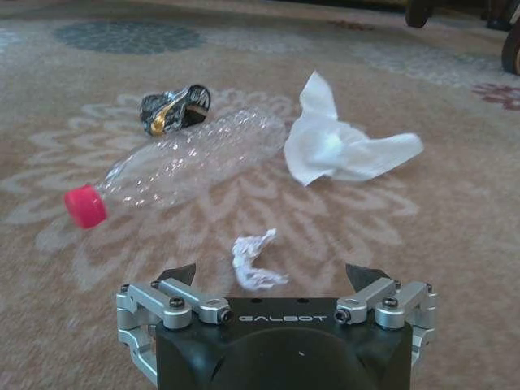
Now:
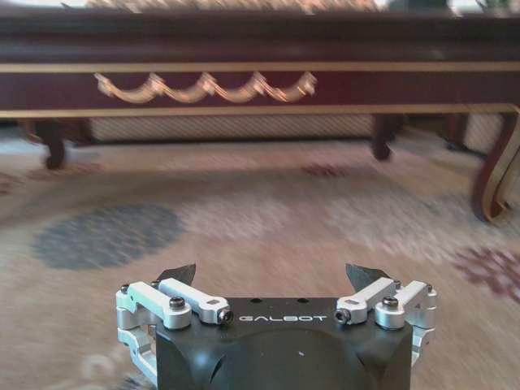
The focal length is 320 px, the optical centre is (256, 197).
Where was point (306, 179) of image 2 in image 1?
[332, 28]
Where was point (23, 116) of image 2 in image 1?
out of view
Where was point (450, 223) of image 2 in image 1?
[476, 69]
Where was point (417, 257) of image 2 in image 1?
[437, 82]
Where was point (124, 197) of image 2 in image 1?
[141, 17]
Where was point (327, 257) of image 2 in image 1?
[348, 71]
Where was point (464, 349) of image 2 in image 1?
[469, 129]
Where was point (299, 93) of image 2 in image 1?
out of view
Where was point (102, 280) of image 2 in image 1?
[127, 59]
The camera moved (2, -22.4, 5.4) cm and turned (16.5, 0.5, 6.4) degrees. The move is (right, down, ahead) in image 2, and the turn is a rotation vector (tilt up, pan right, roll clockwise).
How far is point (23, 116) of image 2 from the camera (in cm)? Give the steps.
In image 1: out of view, so can't triangulate
Depth by eye ≈ 67.6 cm
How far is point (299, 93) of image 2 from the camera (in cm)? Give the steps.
In image 1: out of view, so can't triangulate
Depth by eye ≈ 69.9 cm
